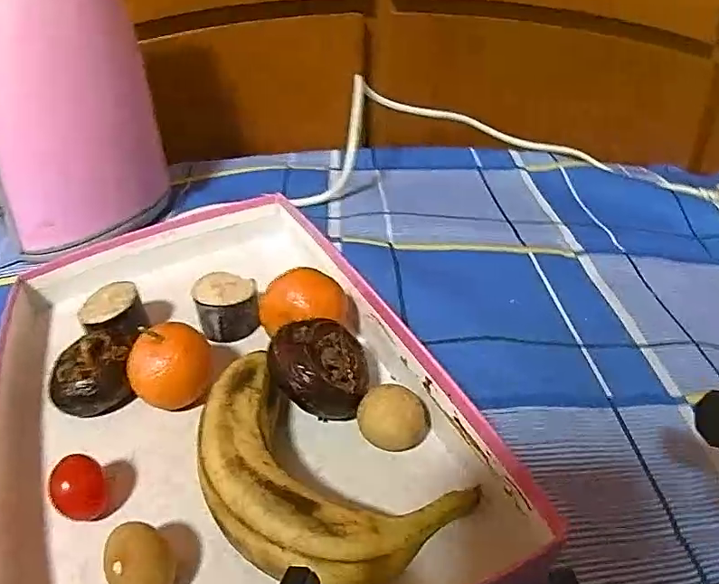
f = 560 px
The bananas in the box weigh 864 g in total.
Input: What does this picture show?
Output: It shows a shallow pink-edged box holding bananas, oranges and other produce on a blue checked cloth.
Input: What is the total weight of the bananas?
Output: The bananas weigh 864 g in total.
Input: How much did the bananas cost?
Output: Can't tell from the photo.
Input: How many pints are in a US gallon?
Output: 8 pints
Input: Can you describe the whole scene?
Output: A shallow white box with pink edges sits on a blue checked cloth and holds bananas, two oranges, a small red tomato and several dark or tan pieces of produce. A tall pink object stands behind it on the left. A white cable runs across the cloth in front of a brown wooden panel.
Input: What's the additional depth of the surface at 118,353 compared with the surface at 170,563? A rough figure will do.
Output: 0.09 meters
Input: Am I right that the surface at 279,574 is closer to the camera than the pink electric kettle at pixel 60,104, or not?
Output: yep
